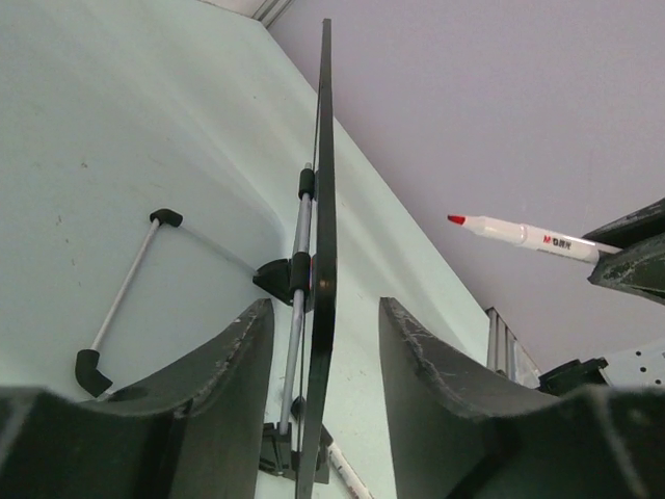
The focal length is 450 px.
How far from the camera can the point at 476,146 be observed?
2.654 ft

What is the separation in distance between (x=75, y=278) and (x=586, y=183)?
31.01 inches

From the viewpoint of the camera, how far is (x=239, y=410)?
10.2 centimetres

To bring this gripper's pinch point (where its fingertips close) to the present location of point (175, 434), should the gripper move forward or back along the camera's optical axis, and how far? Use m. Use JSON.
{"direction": "back", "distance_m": 0.088}

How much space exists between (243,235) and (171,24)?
319mm

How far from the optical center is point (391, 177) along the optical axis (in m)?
0.877

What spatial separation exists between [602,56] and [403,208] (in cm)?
39.8

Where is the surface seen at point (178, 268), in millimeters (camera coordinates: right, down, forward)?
(-114, 14, 328)

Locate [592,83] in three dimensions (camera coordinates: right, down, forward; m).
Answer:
(0.422, -0.269, 0.721)

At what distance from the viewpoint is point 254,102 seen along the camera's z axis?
601mm

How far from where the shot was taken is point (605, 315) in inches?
32.59

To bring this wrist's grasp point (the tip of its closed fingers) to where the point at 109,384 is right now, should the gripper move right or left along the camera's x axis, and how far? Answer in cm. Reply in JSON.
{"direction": "left", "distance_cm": 11.9}

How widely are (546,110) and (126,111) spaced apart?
0.666m

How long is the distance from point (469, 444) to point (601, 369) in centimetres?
57.8

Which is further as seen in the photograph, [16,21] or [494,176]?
[494,176]

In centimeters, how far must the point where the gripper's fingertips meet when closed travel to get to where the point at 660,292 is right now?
16.4

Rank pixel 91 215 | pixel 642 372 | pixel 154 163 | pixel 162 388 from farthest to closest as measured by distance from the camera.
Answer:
pixel 642 372 → pixel 154 163 → pixel 91 215 → pixel 162 388

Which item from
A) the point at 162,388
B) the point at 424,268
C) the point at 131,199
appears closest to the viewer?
the point at 162,388

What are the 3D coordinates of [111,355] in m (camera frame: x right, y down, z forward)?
(-0.126, 0.060, 0.252)

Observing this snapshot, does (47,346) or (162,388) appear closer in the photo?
(162,388)

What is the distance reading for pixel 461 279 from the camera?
0.898 m

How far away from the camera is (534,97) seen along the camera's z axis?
29.72 inches

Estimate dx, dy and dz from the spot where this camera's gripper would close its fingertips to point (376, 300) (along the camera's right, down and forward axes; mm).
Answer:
(55, 43, 390)

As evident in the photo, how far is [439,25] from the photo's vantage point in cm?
77.1

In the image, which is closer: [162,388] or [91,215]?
[162,388]

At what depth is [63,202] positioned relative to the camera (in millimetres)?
285

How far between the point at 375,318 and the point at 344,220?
0.152m
